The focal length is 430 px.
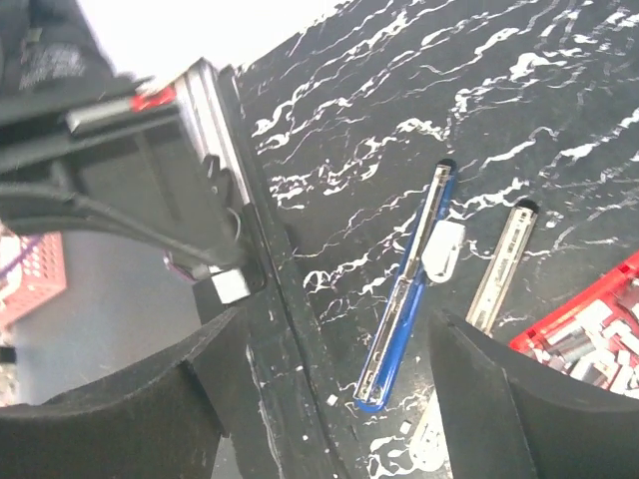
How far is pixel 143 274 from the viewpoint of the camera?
26.38 inches

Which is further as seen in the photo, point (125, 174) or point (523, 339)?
point (523, 339)

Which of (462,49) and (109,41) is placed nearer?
(462,49)

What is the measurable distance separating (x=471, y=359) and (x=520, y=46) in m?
0.520

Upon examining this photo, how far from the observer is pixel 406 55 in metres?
0.566

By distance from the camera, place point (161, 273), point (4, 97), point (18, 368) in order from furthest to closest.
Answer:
point (18, 368) > point (161, 273) > point (4, 97)

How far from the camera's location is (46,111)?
199 millimetres

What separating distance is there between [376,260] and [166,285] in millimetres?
324

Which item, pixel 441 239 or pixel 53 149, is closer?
pixel 53 149

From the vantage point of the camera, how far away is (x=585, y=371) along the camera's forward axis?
0.384 metres

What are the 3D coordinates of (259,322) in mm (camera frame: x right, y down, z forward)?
(-77, 107, 561)

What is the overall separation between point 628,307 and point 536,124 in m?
0.215

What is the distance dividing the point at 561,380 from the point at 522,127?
0.466m

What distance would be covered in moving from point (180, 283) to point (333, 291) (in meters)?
0.243

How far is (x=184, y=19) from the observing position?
2.167 ft

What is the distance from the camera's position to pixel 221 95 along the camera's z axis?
702mm

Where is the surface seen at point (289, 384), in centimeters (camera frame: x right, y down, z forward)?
(-3.6, 17.5, 52.0)

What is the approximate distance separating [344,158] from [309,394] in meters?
0.298

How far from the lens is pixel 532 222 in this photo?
1.378 feet

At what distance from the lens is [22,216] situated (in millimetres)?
215

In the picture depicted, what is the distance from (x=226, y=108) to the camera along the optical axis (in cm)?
68.8

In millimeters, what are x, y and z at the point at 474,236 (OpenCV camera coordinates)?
(170, -4, 466)

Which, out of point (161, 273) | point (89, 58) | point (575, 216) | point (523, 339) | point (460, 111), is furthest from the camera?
point (161, 273)
